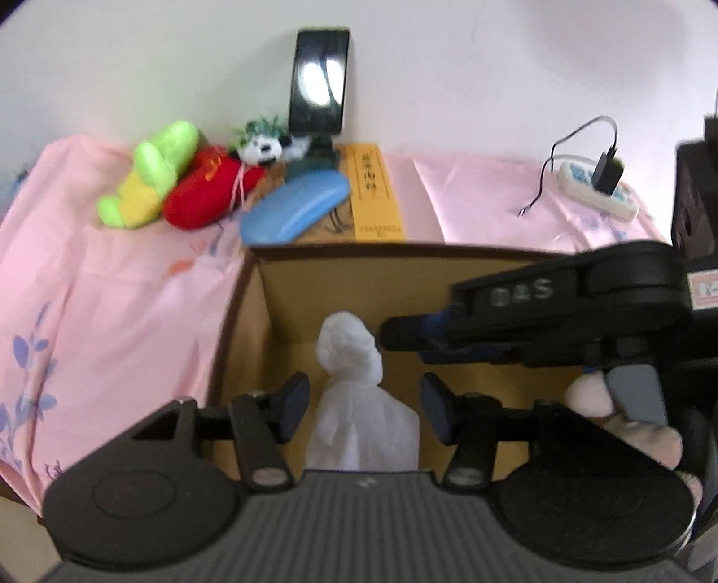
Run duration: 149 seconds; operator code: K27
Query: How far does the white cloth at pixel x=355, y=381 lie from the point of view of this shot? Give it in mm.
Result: 207
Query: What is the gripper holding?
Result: Nothing clearly; its jaws are open
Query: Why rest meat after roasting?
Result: Resting meat helps it keep more of its juices when it is cut.
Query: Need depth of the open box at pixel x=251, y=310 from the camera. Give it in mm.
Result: 197
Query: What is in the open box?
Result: A crumpled white item that looks like cloth or tissue is in the open box.
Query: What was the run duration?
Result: The run duration was 149 seconds.
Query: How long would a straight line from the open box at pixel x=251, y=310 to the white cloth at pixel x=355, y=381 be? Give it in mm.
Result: 78
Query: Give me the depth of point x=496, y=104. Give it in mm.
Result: 455
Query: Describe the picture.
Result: A black gripper faces an open brown box with a crumpled white item inside, on a table with a pink floral cover and various objects behind the box.
